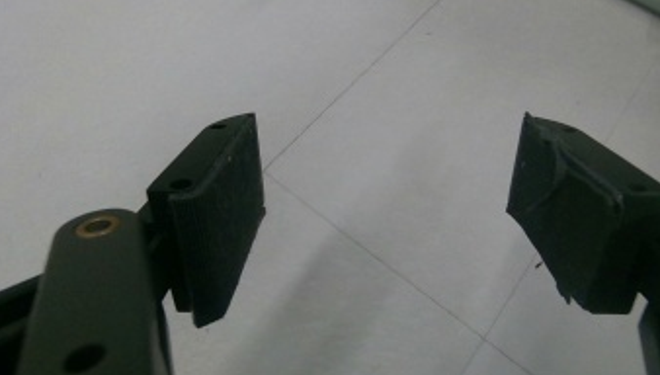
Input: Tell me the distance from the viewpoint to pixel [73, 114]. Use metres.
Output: 0.174
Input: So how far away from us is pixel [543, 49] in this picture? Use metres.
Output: 0.170
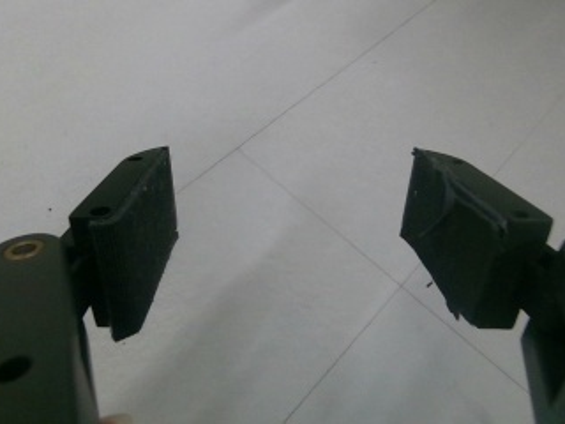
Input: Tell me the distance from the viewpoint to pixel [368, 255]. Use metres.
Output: 0.153
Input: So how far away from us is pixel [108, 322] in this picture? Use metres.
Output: 0.080
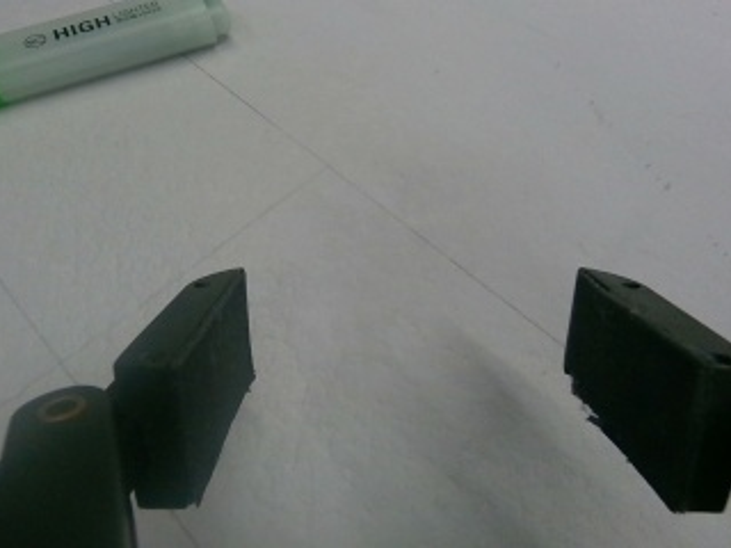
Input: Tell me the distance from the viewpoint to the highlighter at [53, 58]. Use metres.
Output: 0.165
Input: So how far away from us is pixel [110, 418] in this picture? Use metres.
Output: 0.062
